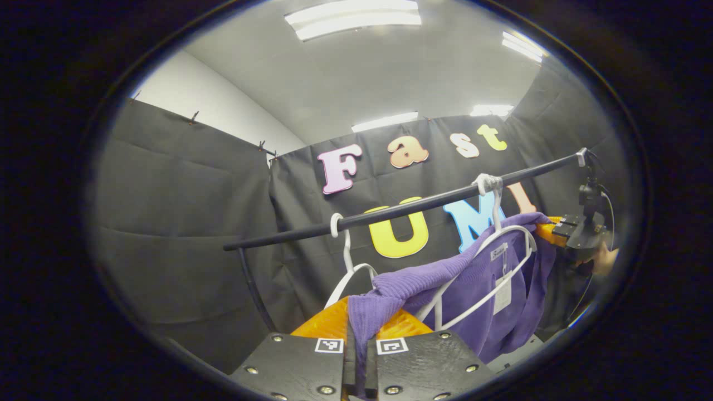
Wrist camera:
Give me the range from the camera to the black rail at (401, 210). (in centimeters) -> Roughly 25 cm.
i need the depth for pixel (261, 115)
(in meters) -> Roughly 1.58 m from the viewpoint.
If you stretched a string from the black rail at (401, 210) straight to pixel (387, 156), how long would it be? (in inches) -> Estimated: 35 in.
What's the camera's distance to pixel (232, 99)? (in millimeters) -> Estimated at 1073 mm.
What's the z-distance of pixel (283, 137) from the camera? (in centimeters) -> Roughly 201 cm.
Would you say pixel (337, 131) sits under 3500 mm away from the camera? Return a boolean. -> True
